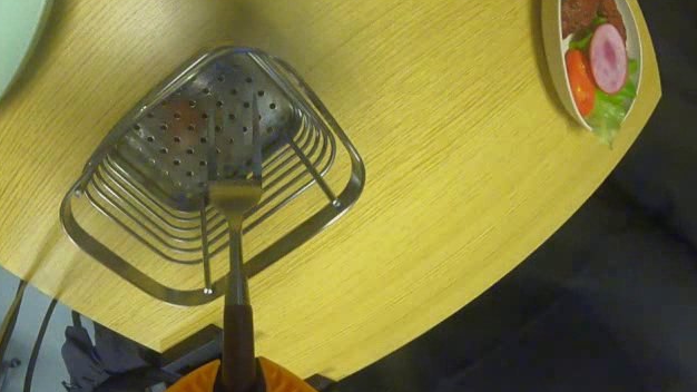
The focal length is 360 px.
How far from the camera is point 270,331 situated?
0.305 m

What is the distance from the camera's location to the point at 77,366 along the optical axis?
0.667 metres

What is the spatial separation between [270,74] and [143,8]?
85 millimetres

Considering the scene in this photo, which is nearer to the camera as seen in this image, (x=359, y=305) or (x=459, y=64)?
(x=459, y=64)

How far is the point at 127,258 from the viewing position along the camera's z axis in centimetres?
22.4

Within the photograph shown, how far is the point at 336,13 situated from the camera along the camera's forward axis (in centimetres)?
19.4

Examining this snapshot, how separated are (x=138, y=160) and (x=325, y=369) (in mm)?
322

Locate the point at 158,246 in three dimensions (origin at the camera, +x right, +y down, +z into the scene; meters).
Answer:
(-0.132, 0.041, 0.229)

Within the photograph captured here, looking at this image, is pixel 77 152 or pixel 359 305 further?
pixel 359 305

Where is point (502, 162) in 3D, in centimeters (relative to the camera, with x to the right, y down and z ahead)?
(13.9, -3.5, 30.3)

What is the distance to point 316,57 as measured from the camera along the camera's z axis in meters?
0.204

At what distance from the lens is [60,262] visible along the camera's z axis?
200mm

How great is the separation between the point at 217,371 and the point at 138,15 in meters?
0.205

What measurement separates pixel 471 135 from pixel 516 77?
0.239ft

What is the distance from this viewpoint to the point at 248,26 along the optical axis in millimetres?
180

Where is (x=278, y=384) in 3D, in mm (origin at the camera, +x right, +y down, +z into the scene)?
(-20, 76, 111)

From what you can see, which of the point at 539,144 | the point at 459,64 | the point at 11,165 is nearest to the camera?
the point at 11,165

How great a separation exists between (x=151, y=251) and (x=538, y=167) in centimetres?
35.2

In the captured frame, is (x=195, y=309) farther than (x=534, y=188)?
No

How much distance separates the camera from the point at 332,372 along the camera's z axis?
0.377 meters

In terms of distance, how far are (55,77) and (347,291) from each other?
0.948 ft

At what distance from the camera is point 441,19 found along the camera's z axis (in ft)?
0.718

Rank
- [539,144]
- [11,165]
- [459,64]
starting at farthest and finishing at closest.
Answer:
[539,144]
[459,64]
[11,165]
